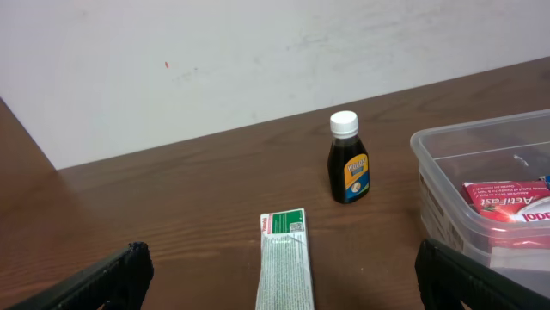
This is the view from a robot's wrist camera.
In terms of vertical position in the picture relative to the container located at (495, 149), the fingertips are further down.
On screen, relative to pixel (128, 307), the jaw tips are higher.
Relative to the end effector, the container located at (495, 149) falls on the right.
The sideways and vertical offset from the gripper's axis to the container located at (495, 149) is 8.5 inches to the right and 1.7 inches down.
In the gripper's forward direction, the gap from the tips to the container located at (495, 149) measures 7.0 inches.
